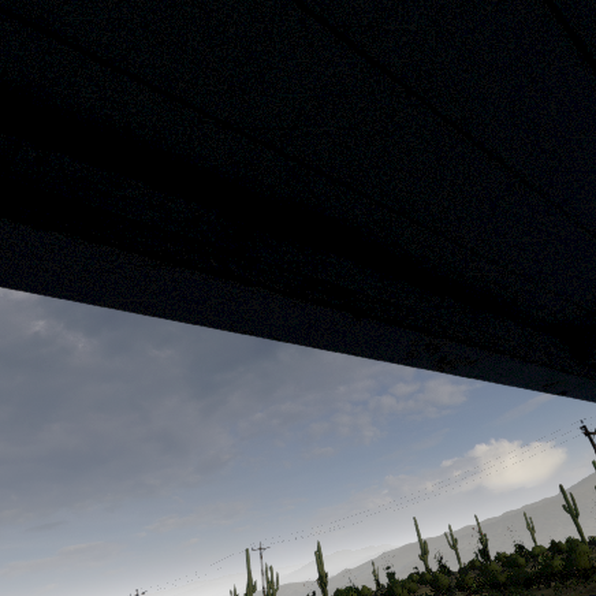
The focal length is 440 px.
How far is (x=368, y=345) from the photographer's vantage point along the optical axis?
5.27 ft

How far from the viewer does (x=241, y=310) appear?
1.29 meters

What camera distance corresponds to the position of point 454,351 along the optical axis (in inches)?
70.3

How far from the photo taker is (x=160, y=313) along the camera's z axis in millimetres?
1243

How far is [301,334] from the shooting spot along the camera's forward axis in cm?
146

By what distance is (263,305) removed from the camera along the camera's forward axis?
1280 mm
